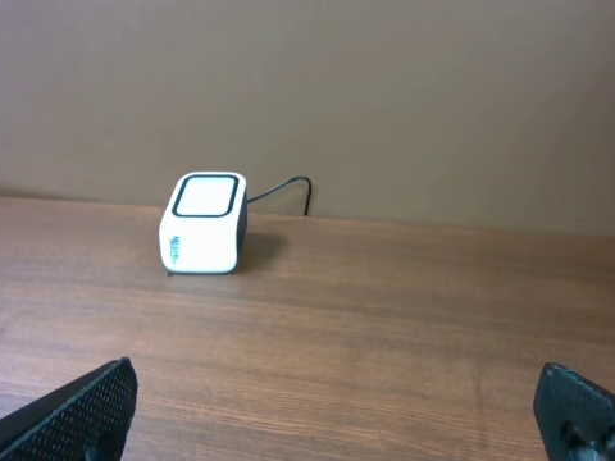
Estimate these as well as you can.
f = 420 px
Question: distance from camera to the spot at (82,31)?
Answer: 0.602 metres

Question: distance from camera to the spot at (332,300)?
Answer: 0.451 metres

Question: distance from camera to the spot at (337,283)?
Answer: 0.481 metres

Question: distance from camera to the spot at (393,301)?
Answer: 0.446 metres

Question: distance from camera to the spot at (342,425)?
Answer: 0.306 metres

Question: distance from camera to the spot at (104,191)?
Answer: 0.715 metres

